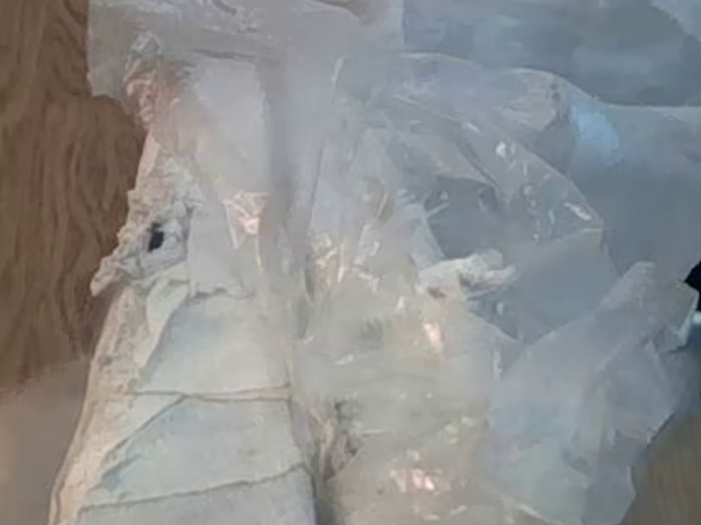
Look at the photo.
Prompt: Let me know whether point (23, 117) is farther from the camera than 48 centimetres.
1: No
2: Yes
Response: 2

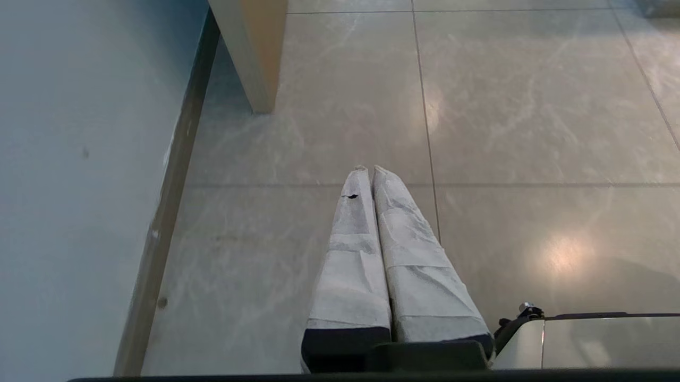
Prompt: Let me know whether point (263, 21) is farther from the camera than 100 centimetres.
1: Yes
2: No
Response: 2

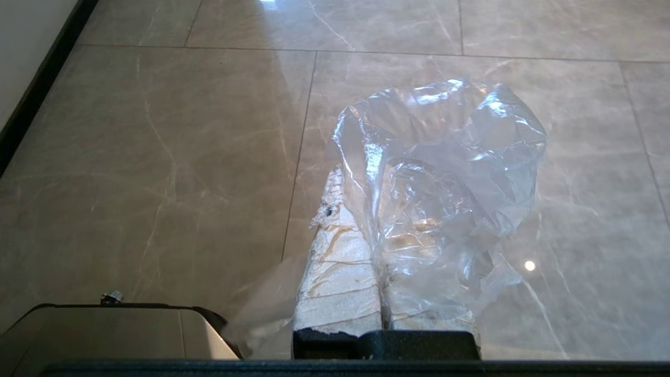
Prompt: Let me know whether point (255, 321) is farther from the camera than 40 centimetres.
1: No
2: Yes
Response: 2

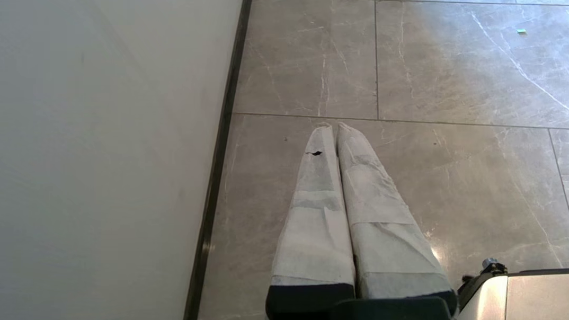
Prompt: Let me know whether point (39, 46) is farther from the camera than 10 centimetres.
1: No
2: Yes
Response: 2

